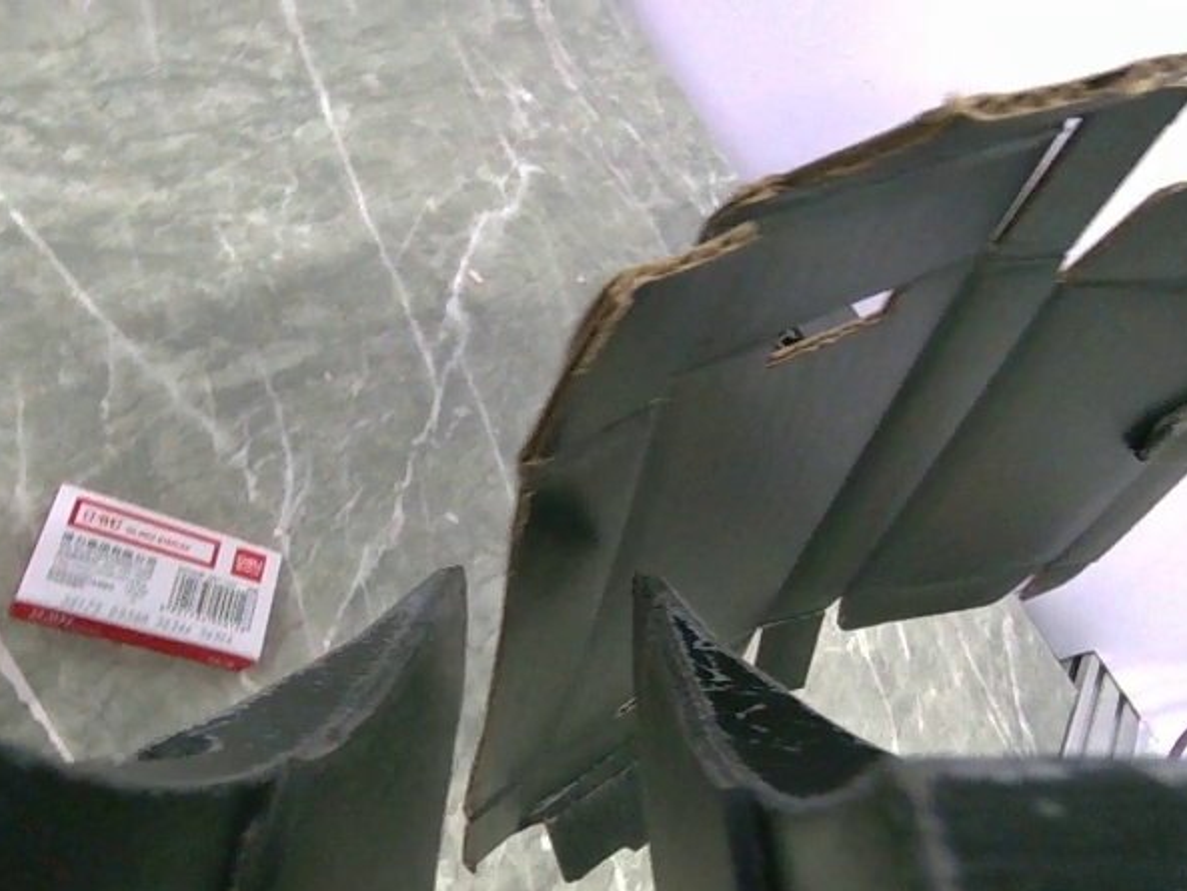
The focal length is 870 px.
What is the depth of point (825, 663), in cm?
47.6
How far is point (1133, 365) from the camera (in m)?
0.198
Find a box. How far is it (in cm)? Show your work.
Position in the image: (141, 579)
Edges: (132, 643), (164, 514)
Apparent span = sqrt((164 - 132)^2 + (643 - 514)^2) = 133 px
Physical span ≈ 4.0 cm
Distance = focal length * physical span / apparent span = 870 * 4.0 / 133 = 26.2 cm
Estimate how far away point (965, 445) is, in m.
0.202
